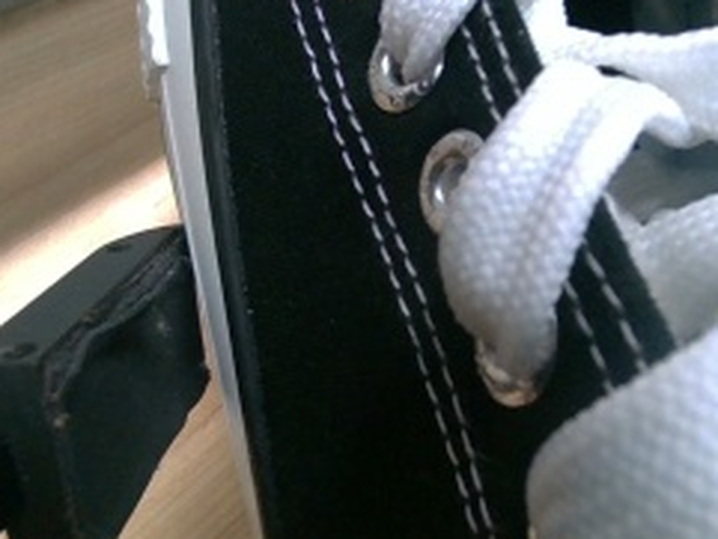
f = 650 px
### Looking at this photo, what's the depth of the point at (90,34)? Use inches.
7.8 in

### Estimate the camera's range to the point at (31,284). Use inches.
6.7 in

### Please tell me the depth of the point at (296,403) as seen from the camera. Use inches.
3.1 in

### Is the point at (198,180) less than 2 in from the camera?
no

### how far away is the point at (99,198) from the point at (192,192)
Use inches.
4.2 in

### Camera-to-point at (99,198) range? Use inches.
7.2 in

